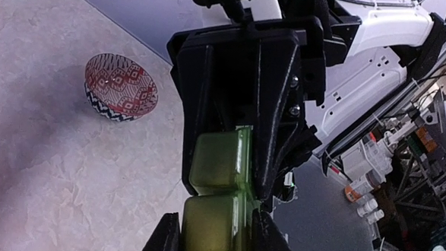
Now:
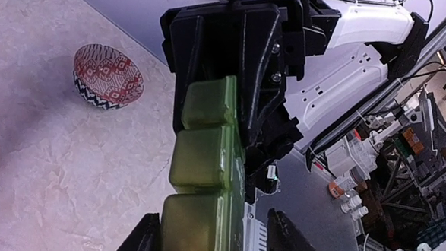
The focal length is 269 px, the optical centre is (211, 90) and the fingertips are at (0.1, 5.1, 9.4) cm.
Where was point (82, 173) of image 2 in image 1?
[97, 189]
